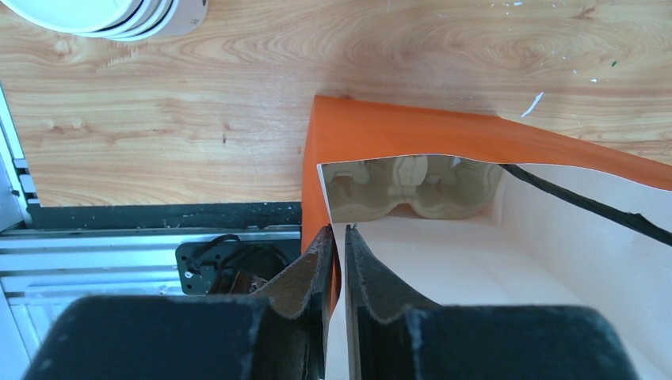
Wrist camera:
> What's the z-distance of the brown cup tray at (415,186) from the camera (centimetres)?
roughly 36.8 cm
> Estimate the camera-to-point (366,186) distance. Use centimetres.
roughly 36.5 cm
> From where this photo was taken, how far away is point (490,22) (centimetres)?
roughly 35.0 cm
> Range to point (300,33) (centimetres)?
roughly 34.2 cm
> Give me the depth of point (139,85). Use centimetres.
roughly 34.8 cm
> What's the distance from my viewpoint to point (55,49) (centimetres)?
roughly 33.1 cm
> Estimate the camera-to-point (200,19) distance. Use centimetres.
roughly 31.8 cm
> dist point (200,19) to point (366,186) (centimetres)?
roughly 22.7 cm
